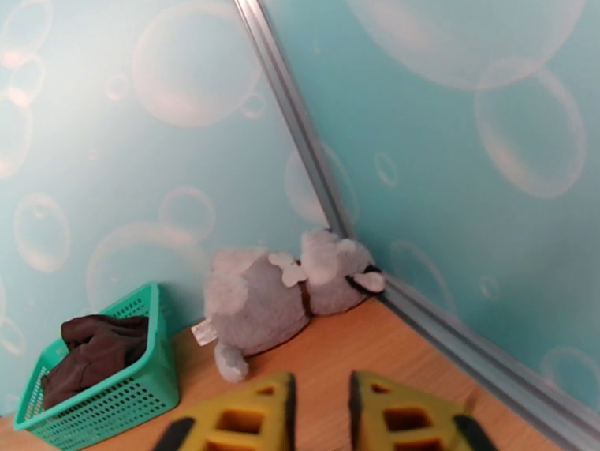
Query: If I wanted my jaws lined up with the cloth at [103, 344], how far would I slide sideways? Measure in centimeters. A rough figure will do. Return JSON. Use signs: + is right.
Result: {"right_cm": -30}
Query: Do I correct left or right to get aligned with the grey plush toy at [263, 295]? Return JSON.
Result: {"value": "left"}
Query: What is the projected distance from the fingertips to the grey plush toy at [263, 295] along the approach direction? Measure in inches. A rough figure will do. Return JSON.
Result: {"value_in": 10}
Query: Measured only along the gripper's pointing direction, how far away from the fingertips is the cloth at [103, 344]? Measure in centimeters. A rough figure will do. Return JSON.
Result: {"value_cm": 17}
